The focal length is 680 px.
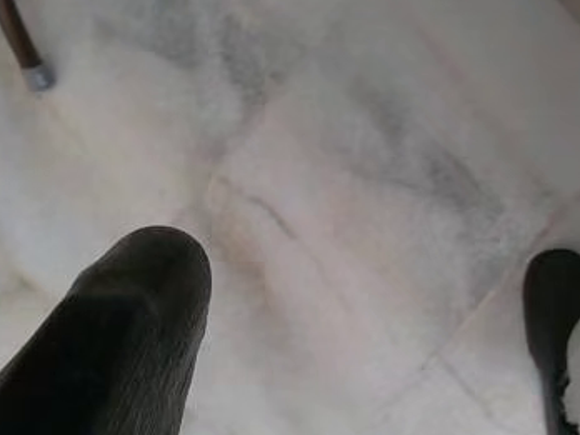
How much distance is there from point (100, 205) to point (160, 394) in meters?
0.614

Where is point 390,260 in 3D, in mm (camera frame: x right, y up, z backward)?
(93, -40, -615)

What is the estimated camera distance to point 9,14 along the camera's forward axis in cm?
62.4

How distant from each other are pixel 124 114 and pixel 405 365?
355 millimetres

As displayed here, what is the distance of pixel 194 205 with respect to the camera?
655 millimetres

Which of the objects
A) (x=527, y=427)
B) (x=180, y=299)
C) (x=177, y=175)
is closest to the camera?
(x=180, y=299)

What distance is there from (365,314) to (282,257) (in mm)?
93

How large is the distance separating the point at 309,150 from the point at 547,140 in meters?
0.217

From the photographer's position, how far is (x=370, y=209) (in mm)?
621

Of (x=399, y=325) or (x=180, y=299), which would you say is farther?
(x=399, y=325)

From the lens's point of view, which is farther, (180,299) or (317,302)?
(317,302)

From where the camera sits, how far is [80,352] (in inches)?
2.79

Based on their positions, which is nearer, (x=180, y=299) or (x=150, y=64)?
(x=180, y=299)

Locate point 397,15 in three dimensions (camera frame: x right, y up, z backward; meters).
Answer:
(0.100, 0.185, -0.621)

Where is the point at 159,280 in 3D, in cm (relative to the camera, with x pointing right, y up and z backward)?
(-1.6, -0.8, -8.7)

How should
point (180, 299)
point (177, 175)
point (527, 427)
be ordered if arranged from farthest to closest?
point (177, 175) > point (527, 427) > point (180, 299)

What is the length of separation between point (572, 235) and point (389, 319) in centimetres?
18.2

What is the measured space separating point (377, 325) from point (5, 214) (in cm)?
37.4

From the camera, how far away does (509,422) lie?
58.8 centimetres

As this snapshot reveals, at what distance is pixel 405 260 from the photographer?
0.612 meters

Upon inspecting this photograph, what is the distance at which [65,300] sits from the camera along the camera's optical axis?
82 mm

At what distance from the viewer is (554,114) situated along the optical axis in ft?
1.932

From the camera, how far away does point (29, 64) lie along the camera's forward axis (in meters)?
0.657
